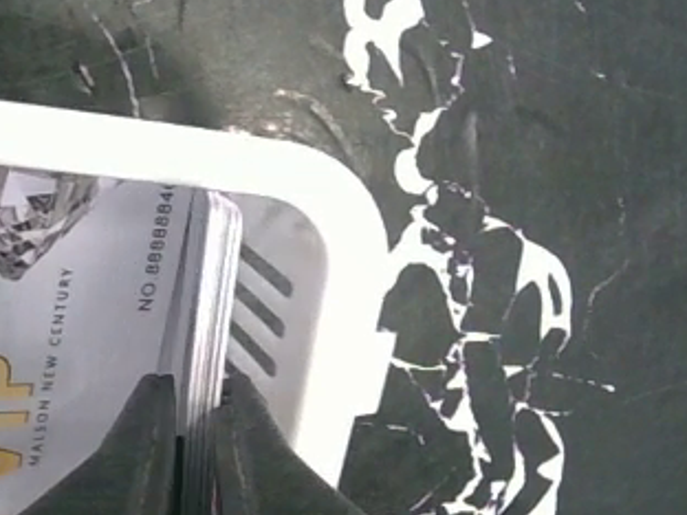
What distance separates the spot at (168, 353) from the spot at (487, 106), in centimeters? 8.1 cm
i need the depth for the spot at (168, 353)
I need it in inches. 6.7 in
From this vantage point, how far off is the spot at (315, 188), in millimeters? 132 mm
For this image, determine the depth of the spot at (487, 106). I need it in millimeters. 197 mm
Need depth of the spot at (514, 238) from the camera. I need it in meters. 0.211 m
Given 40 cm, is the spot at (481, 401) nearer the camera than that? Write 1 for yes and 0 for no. 1
